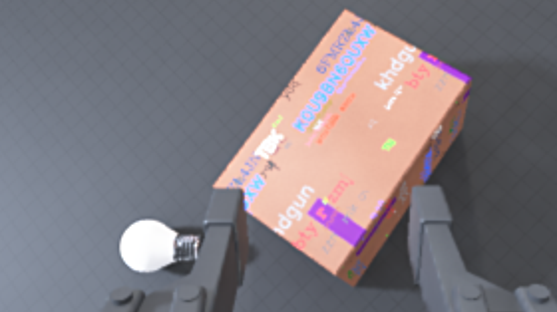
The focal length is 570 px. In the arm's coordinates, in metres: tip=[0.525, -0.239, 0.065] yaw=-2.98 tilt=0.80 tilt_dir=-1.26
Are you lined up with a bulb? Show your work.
Bulb: at (158, 247)
Spot straight below the gripper: (341, 235)
Offset right in the picture ~ -0.088 m
Offset up in the picture ~ 0.003 m
Picture right, in the arm's axes = (cos(yaw), sin(yaw)) = (cos(-2.98), sin(-2.98)) = (-0.987, -0.161)
Picture up, in the arm's axes = (-sin(yaw), cos(yaw)) = (0.161, -0.987)
Move = offset right * picture right + offset up * picture up = -0.088 * (-0.987, -0.161) + 0.003 * (0.161, -0.987) = (0.087, 0.011) m
Target = tip + move = (0.525, -0.239) + (0.087, 0.011) = (0.612, -0.228) m
Distance to move = sqrt(0.087**2 + 0.011**2) = 0.088 m
Lined up (within 0.02 m)? 0.088 >= 0.02, so no
